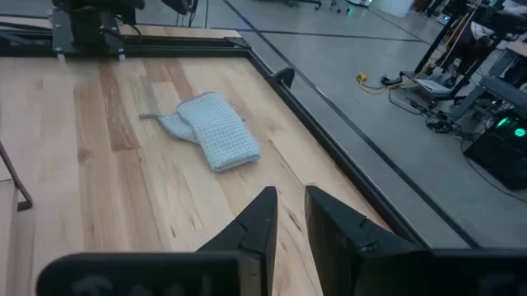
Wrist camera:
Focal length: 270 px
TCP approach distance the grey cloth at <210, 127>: 330 mm.
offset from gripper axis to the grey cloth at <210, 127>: Left: 100 mm, then down: 66 mm.
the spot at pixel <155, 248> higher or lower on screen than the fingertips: Lower.
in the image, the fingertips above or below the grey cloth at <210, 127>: Below.
